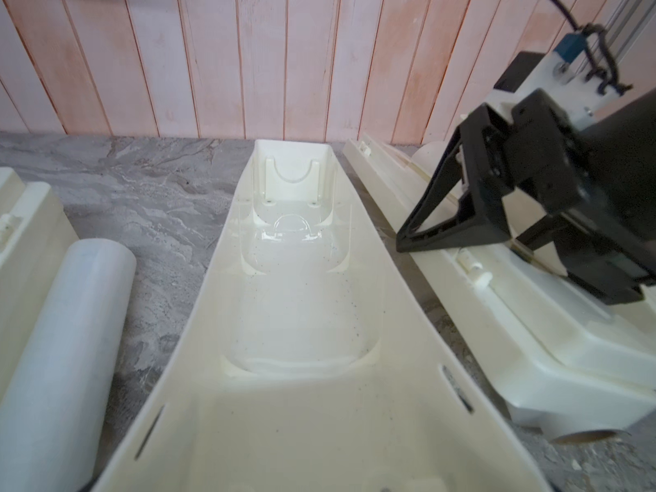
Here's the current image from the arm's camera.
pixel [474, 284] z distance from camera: 157 millimeters
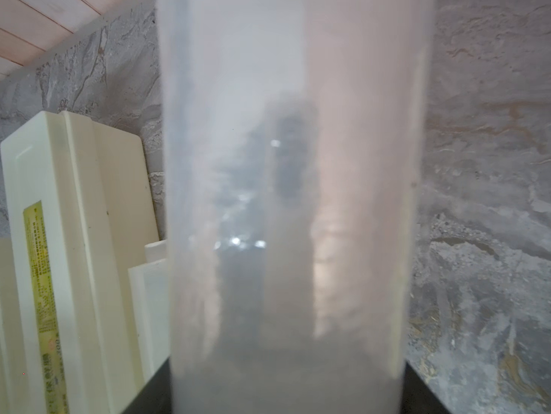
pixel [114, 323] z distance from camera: 213 millimeters
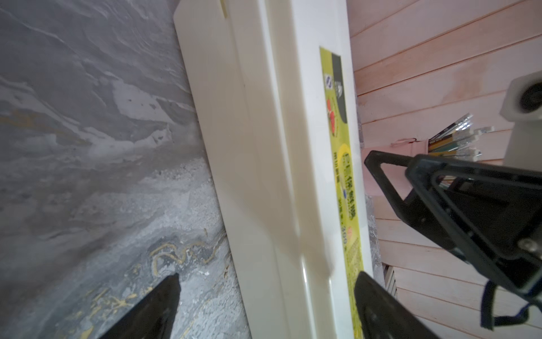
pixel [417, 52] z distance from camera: 382 millimeters
